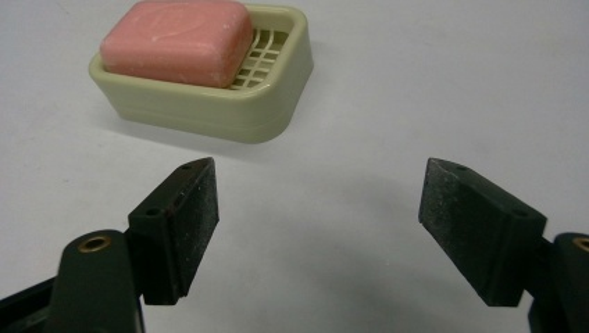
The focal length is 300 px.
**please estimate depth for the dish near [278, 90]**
Roughly 0.155 m from the viewpoint.

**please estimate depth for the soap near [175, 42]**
Roughly 0.160 m from the viewpoint.

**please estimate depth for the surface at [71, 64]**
Roughly 0.239 m from the viewpoint.

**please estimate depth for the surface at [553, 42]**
Roughly 0.189 m from the viewpoint.

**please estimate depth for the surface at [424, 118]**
Roughly 0.167 m from the viewpoint.

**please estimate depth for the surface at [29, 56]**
Roughly 0.253 m from the viewpoint.

